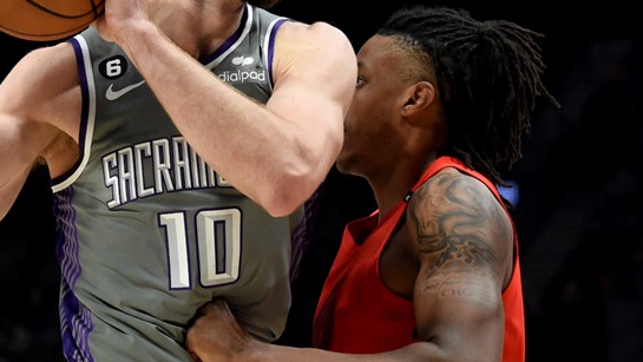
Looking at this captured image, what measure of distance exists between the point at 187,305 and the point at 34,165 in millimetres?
448

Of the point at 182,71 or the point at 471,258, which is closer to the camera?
the point at 182,71

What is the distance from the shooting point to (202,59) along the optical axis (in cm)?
310

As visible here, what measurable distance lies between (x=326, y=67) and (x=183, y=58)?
1.32 ft

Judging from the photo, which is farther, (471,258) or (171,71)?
(471,258)

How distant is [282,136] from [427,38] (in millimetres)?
1049

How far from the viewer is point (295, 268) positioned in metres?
3.37

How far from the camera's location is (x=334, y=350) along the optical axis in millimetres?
3437

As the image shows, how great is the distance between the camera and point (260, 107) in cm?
273

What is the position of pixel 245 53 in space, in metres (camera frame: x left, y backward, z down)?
(0.16, -3.10, -0.27)

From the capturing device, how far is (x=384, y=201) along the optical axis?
12.0ft

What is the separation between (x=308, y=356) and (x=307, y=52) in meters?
0.64

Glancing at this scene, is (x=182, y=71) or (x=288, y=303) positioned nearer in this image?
(x=182, y=71)

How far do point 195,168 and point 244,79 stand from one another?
0.72 ft

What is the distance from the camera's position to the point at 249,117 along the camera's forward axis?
2.69 m

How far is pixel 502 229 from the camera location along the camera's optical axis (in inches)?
130

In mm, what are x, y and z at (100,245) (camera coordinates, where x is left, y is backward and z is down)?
(467, -3072, 137)

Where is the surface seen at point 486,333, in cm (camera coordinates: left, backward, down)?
(-35, -305, 32)

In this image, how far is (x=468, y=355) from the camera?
9.84 feet

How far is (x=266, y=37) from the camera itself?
124 inches

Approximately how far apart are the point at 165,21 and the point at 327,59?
368mm
